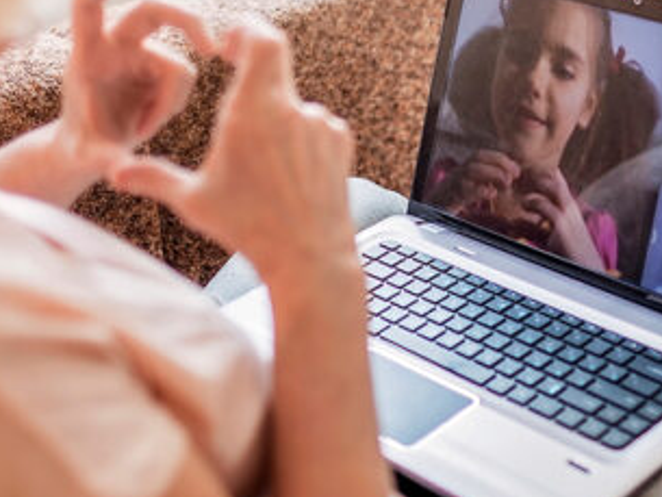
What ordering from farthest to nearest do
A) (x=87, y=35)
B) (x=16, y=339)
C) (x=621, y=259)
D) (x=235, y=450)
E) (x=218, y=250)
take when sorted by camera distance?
(x=218, y=250), (x=621, y=259), (x=87, y=35), (x=235, y=450), (x=16, y=339)

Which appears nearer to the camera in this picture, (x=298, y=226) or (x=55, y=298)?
(x=55, y=298)

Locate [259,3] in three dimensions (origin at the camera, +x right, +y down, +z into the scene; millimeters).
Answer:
(-61, -213, 1163)

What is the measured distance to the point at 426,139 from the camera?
3.38ft

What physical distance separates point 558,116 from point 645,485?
0.29 metres

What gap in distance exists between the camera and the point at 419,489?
860 mm

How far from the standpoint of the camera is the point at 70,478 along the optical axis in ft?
1.63

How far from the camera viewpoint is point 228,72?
44.3 inches

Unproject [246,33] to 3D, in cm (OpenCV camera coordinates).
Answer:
(-4, -10, 61)

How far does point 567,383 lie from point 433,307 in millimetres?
133

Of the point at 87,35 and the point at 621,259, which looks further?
the point at 621,259

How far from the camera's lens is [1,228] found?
21.9 inches

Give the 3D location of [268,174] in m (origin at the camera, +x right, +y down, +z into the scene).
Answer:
(-0.03, -0.03, 0.62)

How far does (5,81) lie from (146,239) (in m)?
0.17

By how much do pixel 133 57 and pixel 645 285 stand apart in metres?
0.39

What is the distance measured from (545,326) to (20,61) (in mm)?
444

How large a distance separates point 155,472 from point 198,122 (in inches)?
24.5

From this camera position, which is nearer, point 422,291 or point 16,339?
point 16,339

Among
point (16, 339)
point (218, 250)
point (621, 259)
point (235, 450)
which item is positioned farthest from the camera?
point (218, 250)

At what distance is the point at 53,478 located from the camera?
49 cm

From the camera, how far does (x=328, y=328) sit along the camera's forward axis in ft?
2.03

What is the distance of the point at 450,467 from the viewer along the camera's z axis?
2.62 ft

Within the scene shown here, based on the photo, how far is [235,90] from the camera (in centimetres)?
62
